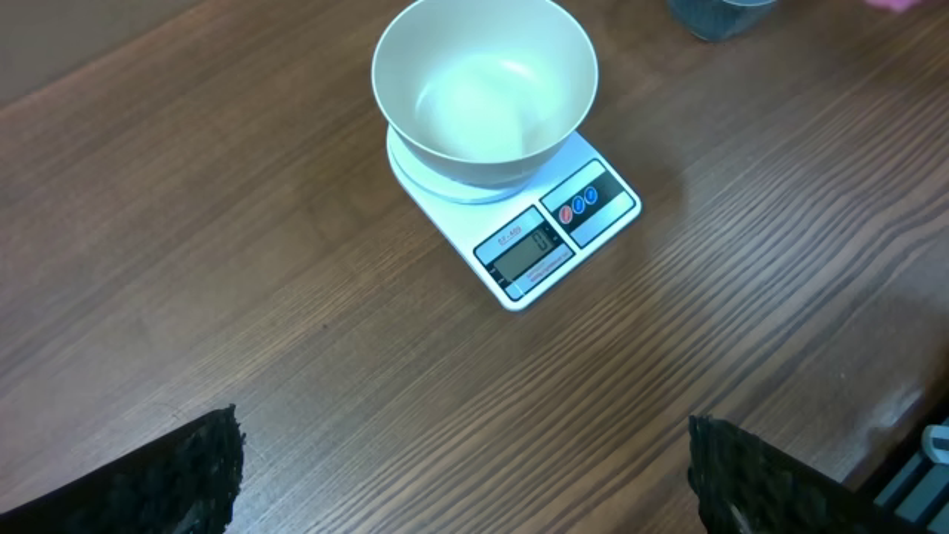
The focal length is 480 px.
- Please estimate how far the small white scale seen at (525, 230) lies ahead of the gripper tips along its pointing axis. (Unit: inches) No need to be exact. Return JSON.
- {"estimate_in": 12}
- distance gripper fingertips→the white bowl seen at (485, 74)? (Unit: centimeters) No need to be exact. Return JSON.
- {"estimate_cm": 39}
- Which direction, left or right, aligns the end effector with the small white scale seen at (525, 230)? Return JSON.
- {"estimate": "right"}
